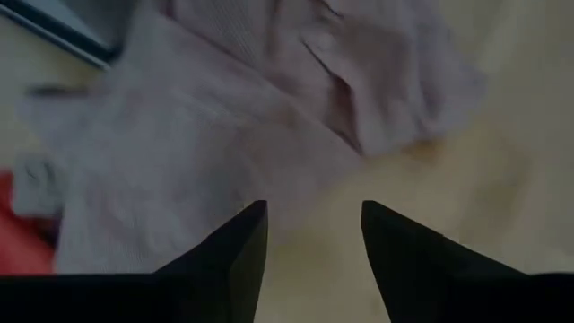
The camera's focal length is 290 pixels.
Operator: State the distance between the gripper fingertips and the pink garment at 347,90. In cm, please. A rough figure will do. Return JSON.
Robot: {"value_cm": 19}
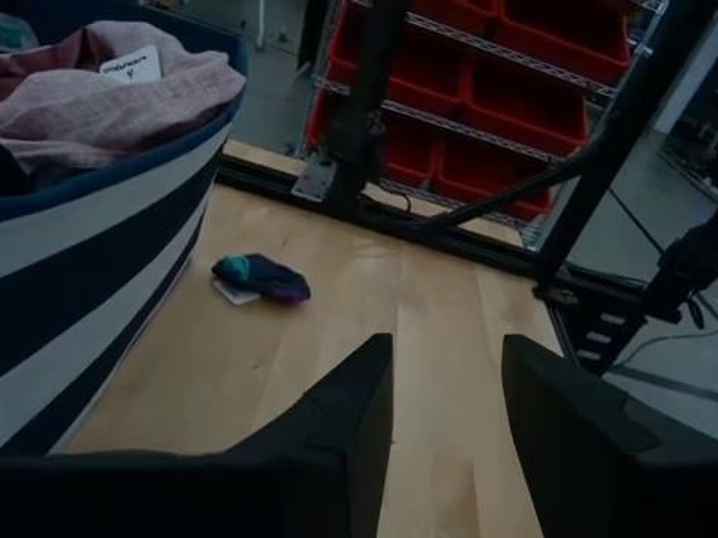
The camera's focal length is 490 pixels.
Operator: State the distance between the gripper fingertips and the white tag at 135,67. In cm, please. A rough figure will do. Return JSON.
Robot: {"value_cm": 36}
